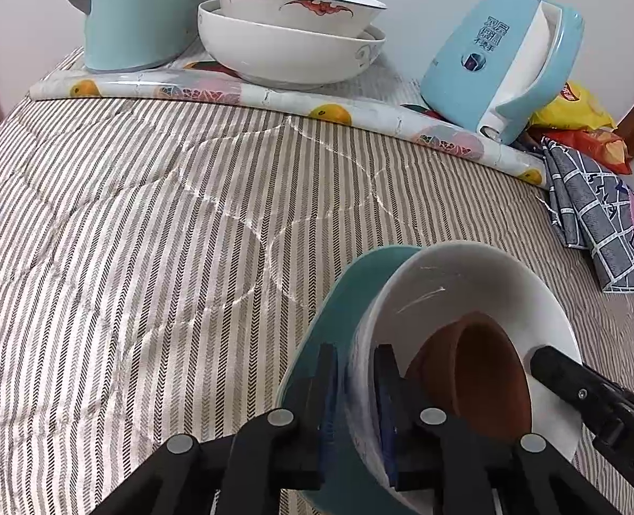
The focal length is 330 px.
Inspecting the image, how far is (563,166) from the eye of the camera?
0.938 ft

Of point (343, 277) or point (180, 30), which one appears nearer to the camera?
point (343, 277)

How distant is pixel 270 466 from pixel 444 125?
1.051 feet

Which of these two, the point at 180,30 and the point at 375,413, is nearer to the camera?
the point at 375,413

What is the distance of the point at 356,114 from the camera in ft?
0.900

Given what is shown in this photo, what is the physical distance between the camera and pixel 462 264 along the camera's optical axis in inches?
5.30

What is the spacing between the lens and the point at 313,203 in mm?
230

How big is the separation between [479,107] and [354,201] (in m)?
0.207

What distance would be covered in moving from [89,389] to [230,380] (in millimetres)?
80

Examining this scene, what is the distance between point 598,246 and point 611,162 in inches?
7.06

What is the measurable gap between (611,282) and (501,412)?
0.863 feet

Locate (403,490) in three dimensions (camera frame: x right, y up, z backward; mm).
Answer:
(19, -56, -62)

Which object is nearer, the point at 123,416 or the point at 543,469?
the point at 543,469

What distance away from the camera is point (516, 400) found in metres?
0.118

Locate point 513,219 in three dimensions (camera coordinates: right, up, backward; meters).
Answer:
(0.200, 0.041, -0.290)

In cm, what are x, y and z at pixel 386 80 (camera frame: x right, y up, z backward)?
(8.6, 23.7, -38.1)

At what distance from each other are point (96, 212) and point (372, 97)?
302mm

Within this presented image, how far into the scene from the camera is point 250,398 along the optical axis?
15.2 centimetres

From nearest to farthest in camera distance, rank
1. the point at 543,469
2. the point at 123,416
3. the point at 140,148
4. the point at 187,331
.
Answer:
the point at 543,469
the point at 123,416
the point at 187,331
the point at 140,148

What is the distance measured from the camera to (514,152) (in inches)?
12.12

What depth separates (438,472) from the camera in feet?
0.193

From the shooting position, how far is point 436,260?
0.419ft

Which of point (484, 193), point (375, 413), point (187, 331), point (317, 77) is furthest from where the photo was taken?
point (484, 193)
